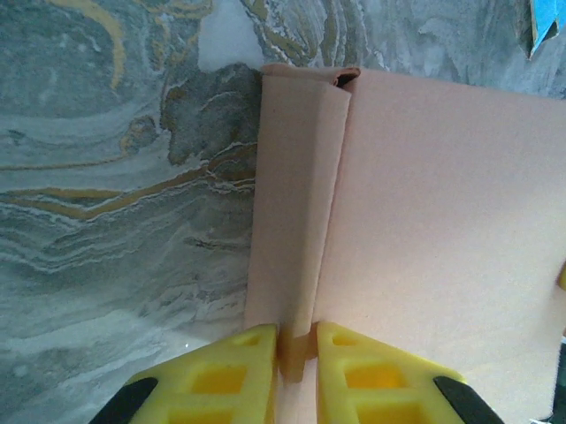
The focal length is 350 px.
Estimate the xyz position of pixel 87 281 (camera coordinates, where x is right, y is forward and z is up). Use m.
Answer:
(-0.046, 0.079, -0.016)

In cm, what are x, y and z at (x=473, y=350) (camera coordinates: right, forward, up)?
(7.0, 13.0, -5.2)

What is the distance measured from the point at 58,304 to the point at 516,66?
0.380 metres

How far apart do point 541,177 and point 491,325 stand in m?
0.057

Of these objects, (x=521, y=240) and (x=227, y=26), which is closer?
(x=227, y=26)

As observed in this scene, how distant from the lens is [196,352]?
0.238 ft

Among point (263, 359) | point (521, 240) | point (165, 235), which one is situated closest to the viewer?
point (263, 359)

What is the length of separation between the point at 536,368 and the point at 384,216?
0.430ft

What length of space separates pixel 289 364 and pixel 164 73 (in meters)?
0.077

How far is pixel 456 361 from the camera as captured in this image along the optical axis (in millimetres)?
128

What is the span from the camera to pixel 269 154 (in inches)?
3.80

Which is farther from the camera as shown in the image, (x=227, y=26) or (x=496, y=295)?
(x=496, y=295)

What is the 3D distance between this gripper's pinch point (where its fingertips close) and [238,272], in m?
0.033

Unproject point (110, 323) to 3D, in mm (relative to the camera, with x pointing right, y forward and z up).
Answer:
(-44, 86, -28)

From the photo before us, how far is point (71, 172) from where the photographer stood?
6.9 centimetres

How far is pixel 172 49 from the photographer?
76 millimetres

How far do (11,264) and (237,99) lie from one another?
6.3 centimetres

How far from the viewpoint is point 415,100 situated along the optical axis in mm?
79

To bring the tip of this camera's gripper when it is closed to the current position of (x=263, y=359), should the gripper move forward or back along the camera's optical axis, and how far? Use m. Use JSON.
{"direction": "back", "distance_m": 0.023}

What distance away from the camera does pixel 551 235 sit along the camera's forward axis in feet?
0.408

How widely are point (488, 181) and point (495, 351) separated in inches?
3.06

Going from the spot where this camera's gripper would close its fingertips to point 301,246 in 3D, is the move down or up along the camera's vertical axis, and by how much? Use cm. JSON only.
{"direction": "up", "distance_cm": 2.7}

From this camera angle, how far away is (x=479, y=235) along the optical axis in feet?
0.353

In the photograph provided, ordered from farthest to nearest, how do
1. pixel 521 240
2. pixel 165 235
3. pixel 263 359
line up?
1. pixel 521 240
2. pixel 165 235
3. pixel 263 359

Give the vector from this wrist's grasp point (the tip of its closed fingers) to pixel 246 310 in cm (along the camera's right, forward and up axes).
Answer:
(-1.6, 2.9, 0.0)

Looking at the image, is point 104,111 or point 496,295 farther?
point 496,295

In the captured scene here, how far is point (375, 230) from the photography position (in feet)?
0.290
